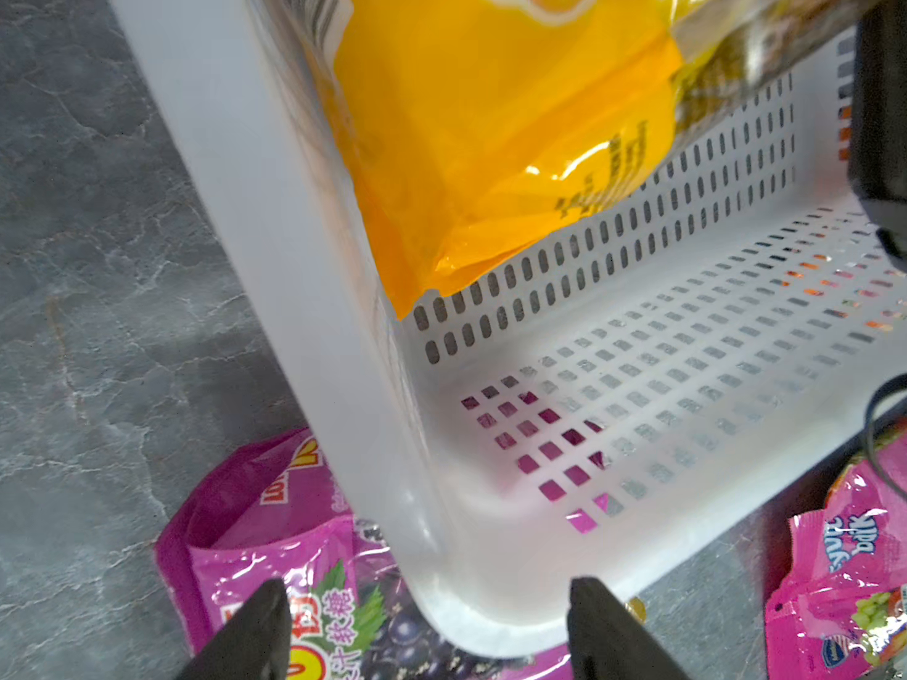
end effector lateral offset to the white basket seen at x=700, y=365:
107 millimetres right.
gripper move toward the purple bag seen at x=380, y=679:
16 millimetres left / 73 millimetres down / 23 millimetres forward.
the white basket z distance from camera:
161 millimetres.
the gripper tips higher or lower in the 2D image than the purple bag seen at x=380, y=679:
Higher.
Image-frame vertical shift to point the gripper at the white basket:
Up.
